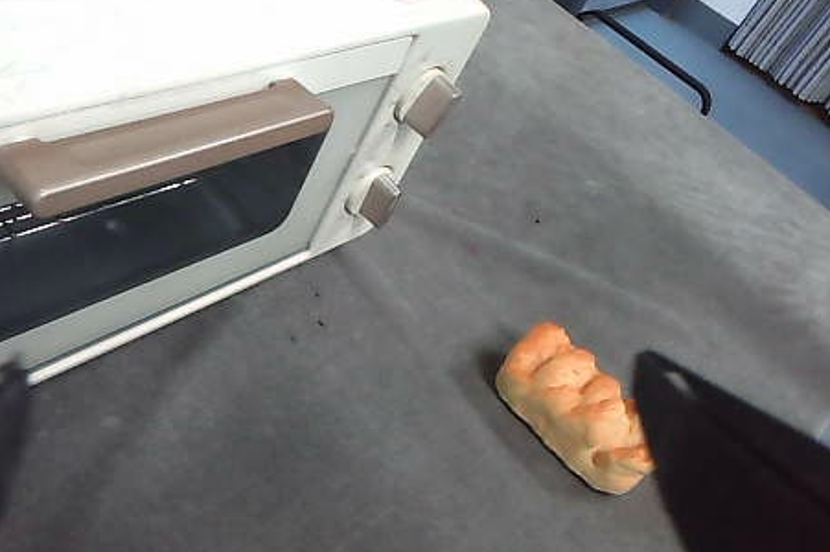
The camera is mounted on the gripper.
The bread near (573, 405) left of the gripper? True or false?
false
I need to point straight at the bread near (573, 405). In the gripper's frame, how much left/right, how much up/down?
0.139 m right, 0.226 m down.
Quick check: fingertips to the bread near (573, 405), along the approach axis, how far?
Approximately 0.310 m.
